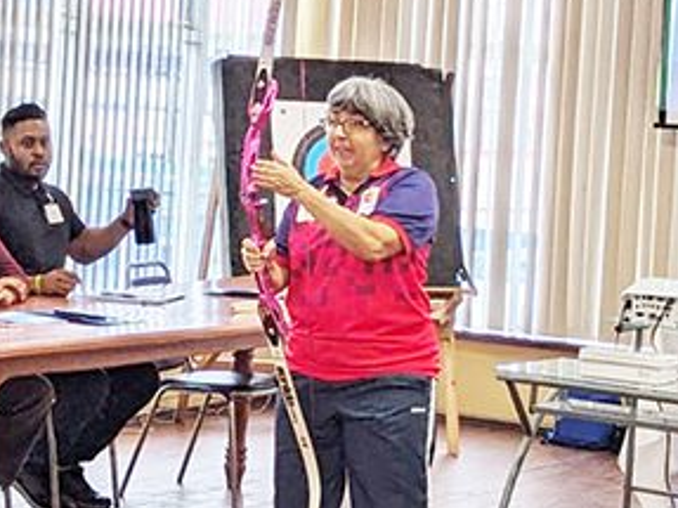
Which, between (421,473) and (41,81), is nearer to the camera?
(421,473)

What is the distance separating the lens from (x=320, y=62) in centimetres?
866

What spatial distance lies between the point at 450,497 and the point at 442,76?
1.80 meters

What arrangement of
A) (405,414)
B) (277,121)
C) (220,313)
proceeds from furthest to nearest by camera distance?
1. (277,121)
2. (220,313)
3. (405,414)

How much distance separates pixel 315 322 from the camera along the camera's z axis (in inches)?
198

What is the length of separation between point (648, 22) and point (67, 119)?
2560mm

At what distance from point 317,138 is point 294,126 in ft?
0.77

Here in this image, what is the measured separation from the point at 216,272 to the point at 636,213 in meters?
1.85

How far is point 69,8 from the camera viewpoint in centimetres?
882

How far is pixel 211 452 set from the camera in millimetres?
8795

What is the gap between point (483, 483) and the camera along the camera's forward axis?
834 centimetres

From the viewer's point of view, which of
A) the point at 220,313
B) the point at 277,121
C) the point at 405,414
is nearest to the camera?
the point at 405,414

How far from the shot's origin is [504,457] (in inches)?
355

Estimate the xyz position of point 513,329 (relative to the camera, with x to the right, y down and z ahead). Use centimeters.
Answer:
(78, 34, 986)

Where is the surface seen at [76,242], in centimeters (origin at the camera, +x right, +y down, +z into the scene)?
(-92, -4, 768)

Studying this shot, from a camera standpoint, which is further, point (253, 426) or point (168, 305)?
point (253, 426)

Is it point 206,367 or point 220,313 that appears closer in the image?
point 220,313

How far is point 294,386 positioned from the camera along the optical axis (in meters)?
5.10

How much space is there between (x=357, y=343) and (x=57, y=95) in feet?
13.4

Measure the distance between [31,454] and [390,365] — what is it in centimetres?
258

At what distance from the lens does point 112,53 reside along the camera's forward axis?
9.07 m

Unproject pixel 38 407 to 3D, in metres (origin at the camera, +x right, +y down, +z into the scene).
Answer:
(-0.92, 0.47, 6.67)

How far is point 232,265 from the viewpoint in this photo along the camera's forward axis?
810cm
